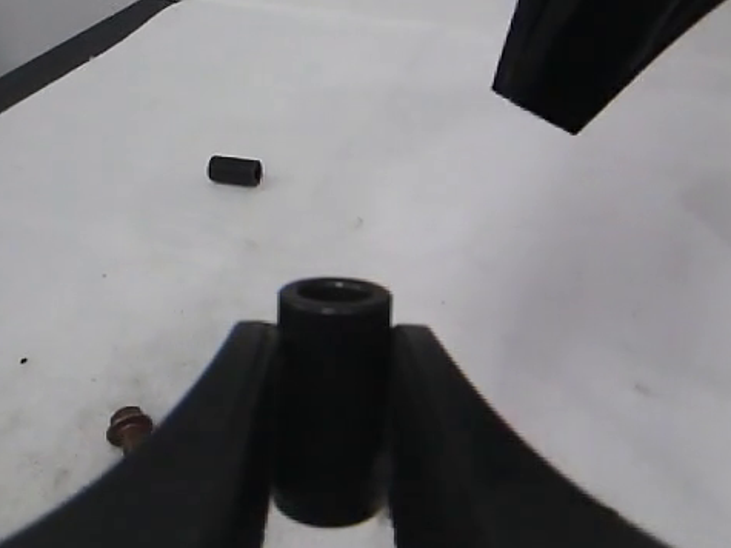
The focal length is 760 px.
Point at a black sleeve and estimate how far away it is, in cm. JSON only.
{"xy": [333, 394], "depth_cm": 10.6}
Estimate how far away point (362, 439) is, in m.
0.108
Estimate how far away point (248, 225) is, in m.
0.473
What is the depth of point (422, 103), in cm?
59.0
